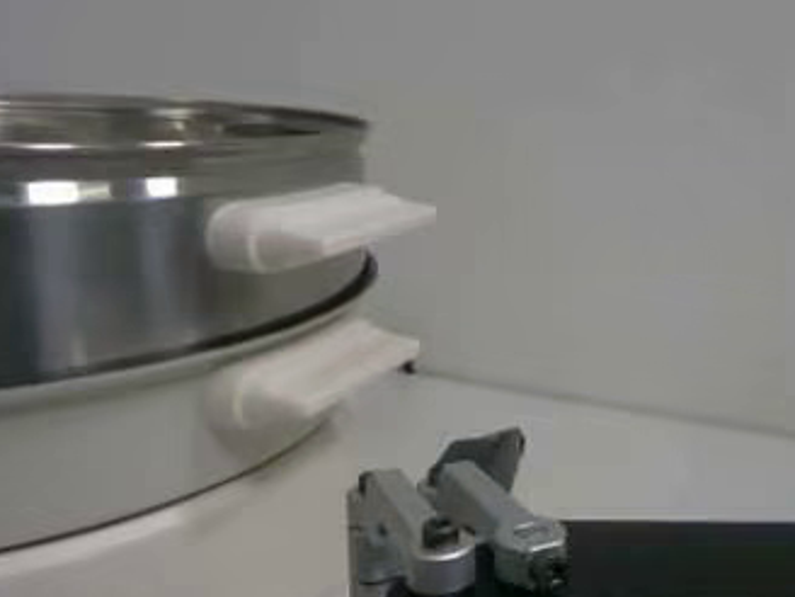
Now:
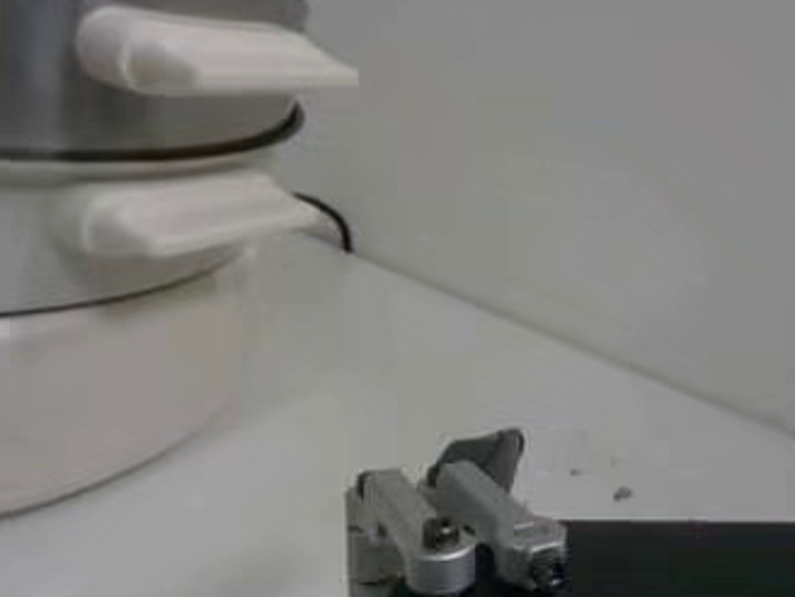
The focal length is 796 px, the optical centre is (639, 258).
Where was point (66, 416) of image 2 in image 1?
[237, 585]
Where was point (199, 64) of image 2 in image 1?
[316, 235]
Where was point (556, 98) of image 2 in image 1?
[581, 185]
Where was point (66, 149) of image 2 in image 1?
[202, 339]
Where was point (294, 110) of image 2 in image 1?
[367, 257]
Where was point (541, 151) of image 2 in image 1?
[577, 237]
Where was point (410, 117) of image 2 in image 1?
[446, 233]
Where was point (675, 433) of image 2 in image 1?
[769, 474]
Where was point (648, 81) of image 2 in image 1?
[664, 150]
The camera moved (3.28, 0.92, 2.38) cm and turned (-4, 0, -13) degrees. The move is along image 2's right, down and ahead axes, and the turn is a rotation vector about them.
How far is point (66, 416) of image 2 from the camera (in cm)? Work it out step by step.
In image 1: (237, 585)
Lens distortion: small
Corrected for the turn = (237, 585) rotated by (4, 0, 13) degrees = (190, 427)
Shift in x = 190 - 66 = 124 px
Pixels from centre = 190 - 639 = -449 px
Depth = (focal length * move right - pixels from centre * move ahead) / shift = (796 * 3.28 - (-449) * 2.38) / 124 = (2610.88 - (-1068.62)) / 124 = 3679.5 / 124 = 29.7 cm
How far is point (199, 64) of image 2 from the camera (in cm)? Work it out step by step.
In image 1: (316, 235)
Lens distortion: small
Corrected for the turn = (316, 235) rotated by (4, 0, 13) degrees = (333, 107)
Shift in x = 333 - 199 = 134 px
Pixels from centre = 333 - 639 = -306 px
Depth = (focal length * move right - pixels from centre * move ahead) / shift = (796 * 3.28 - (-306) * 2.38) / 134 = (2610.88 - (-728.28)) / 134 = 3339.16 / 134 = 24.9 cm
